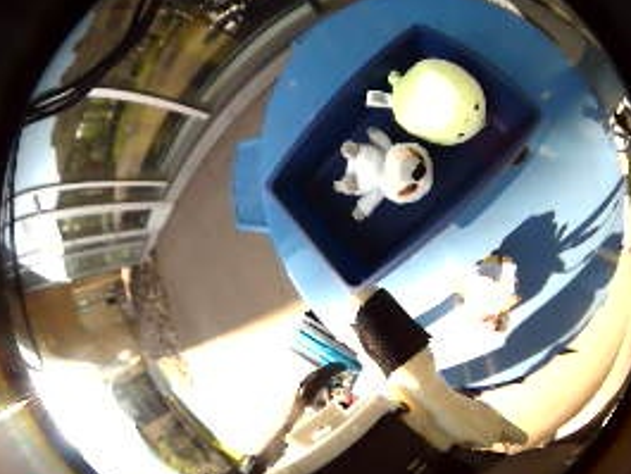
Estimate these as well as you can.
distance from camera to the spot at pixel (222, 225)	5 feet
the spot at pixel (170, 158) vs the spot at pixel (201, 334) nearer	the spot at pixel (170, 158)
the spot at pixel (201, 136) distance from the spot at pixel (422, 291)	6 feet
nearer item, the spot at pixel (201, 136) vs the spot at pixel (422, 291)	the spot at pixel (422, 291)
the spot at pixel (182, 306) z distance from camera	8 feet
